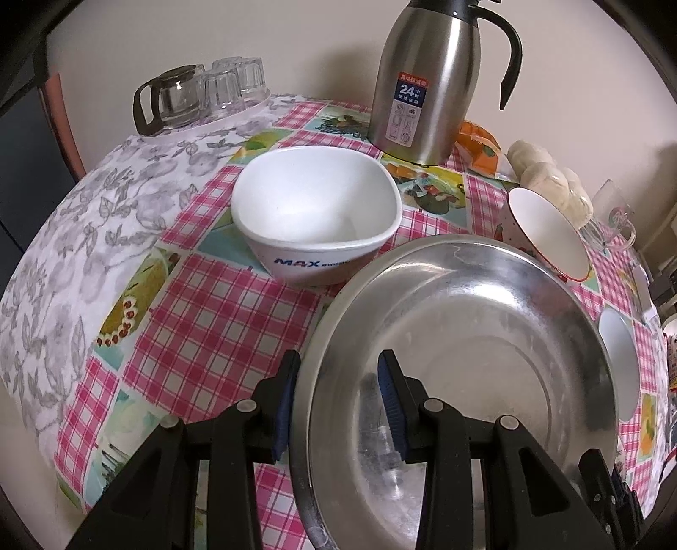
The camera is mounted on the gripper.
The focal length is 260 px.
Input: How far would I have to move to get from the point at column 453, row 102 to the point at column 370, row 361 in a straight line? Use millimetres.
Output: 314 mm
Input: What is the distance between the camera and the point at column 378, row 317? Use millimetres.
Output: 134 mm
Input: the depth at the point at column 304, row 333? Use millimetres.
Output: 176 mm
Input: distance from camera to the point at column 370, row 361? Use millimetres.
Output: 128 mm
